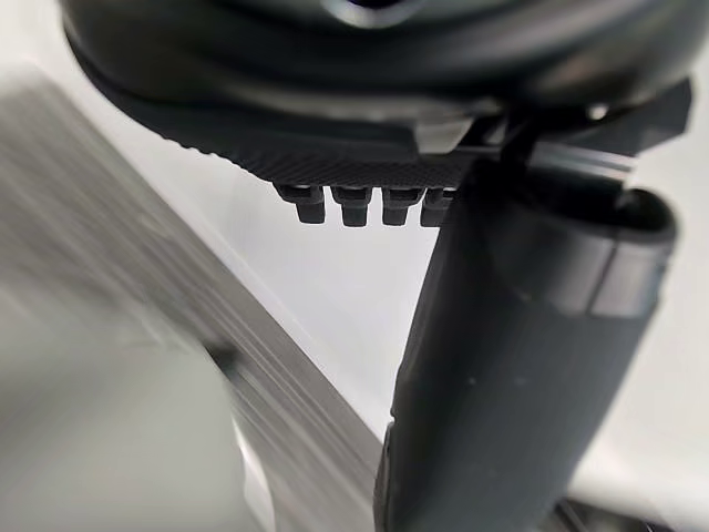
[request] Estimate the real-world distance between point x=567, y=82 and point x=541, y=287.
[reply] 27 millimetres
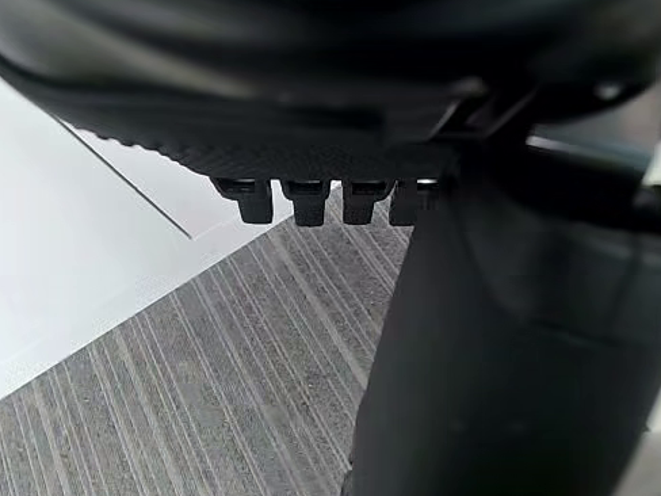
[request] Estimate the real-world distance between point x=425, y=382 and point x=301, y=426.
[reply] 557 millimetres
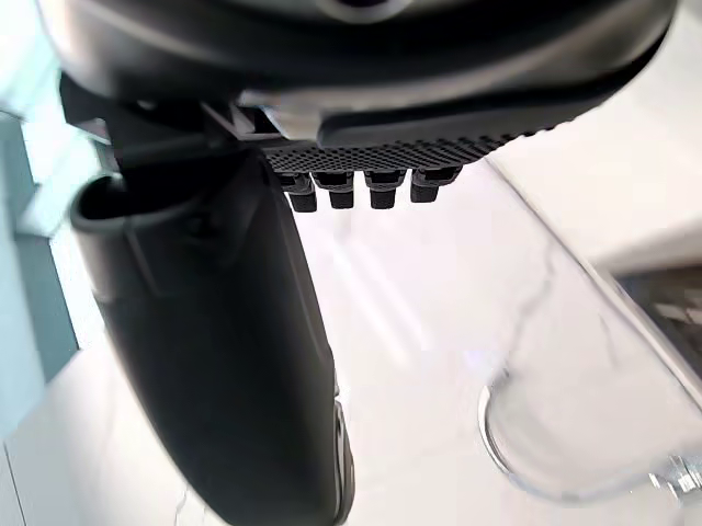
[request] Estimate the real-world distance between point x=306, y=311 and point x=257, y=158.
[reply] 29 millimetres
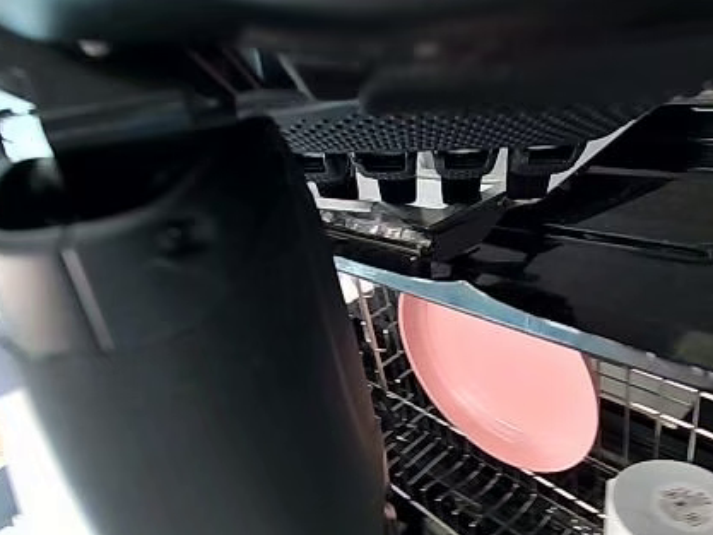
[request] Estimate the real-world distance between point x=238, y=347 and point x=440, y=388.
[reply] 443 millimetres
